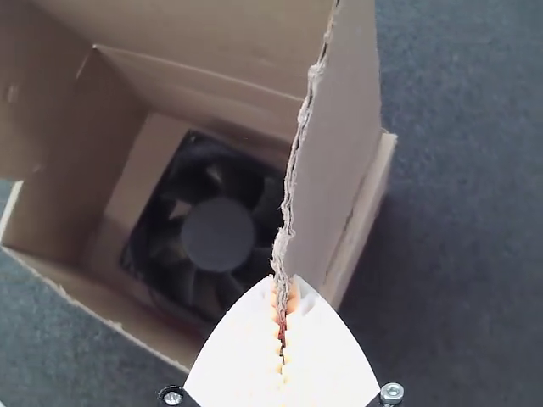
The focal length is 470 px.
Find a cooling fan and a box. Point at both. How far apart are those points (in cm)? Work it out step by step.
Cooling fan: pixel (216, 238), depth ≈ 25.1 cm
Box: pixel (51, 127), depth ≈ 22.7 cm
Gap in the image plane ≈ 11.1 cm
Depth gap = 25.1 − 22.7 = 2.4 cm
Distance = √(gap in the image plane² + depth gap²) = √(11.1² + 2.4²) = 11.4 cm
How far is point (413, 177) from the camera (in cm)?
27.5
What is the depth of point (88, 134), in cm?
26.0
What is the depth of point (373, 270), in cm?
26.6
